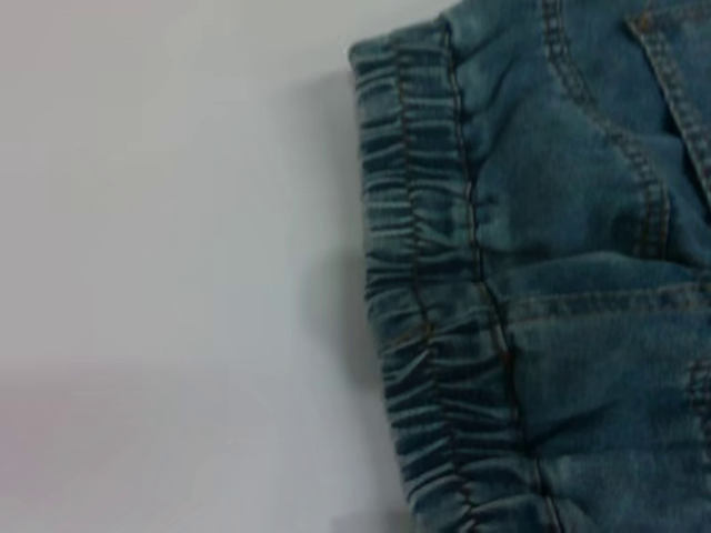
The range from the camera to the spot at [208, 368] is 256 mm.
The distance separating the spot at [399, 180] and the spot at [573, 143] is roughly 70 mm.
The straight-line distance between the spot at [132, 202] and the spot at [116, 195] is 8 mm.
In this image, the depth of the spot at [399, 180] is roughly 276 mm.
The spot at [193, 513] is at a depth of 236 mm.
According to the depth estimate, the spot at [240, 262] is 272 mm from the camera.
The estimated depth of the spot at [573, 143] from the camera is 269 mm.
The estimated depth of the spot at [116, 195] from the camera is 287 mm.
